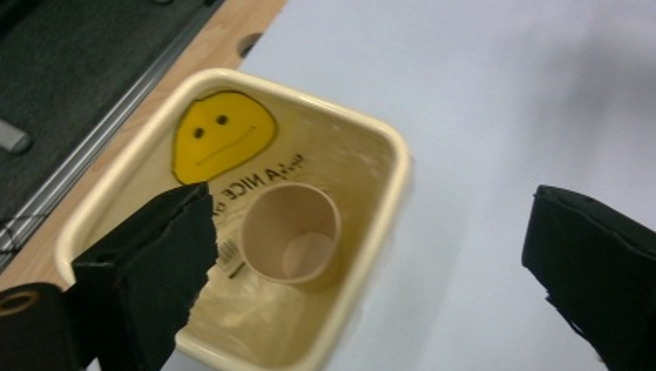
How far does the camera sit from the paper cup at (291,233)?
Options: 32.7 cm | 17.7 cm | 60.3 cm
32.7 cm
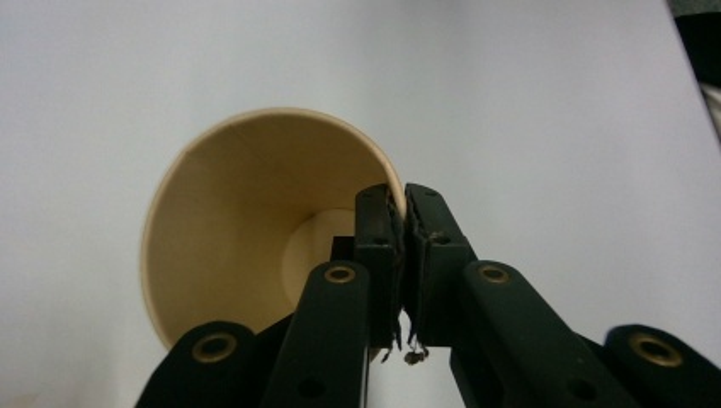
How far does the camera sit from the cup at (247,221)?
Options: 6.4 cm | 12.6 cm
12.6 cm
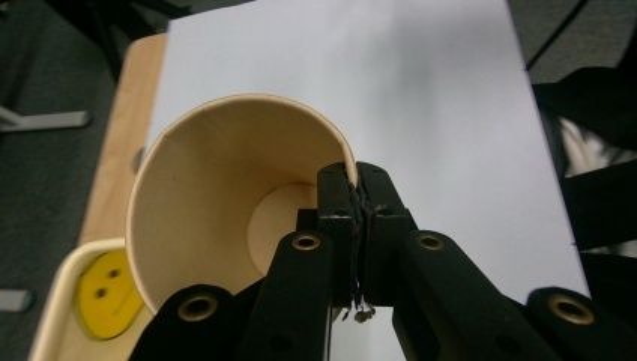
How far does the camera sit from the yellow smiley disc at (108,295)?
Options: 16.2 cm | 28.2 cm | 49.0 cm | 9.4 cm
28.2 cm
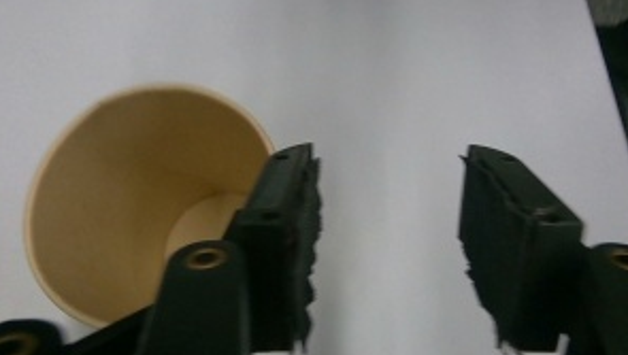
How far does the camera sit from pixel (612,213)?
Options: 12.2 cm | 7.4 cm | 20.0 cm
20.0 cm
